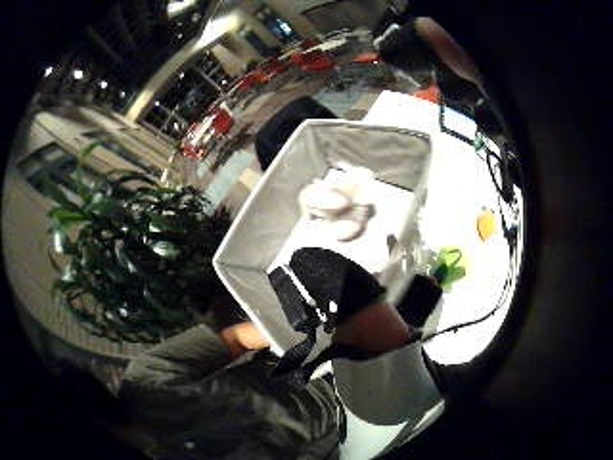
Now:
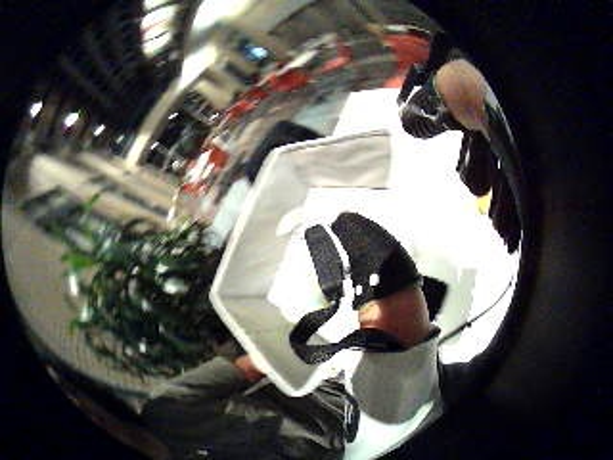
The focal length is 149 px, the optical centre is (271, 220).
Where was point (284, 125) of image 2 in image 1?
[305, 102]
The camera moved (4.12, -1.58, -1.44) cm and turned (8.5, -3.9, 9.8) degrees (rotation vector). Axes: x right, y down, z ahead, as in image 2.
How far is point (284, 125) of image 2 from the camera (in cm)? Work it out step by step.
In image 1: (305, 102)
Lens distortion: too large to triangulate
Depth ≈ 61.4 cm
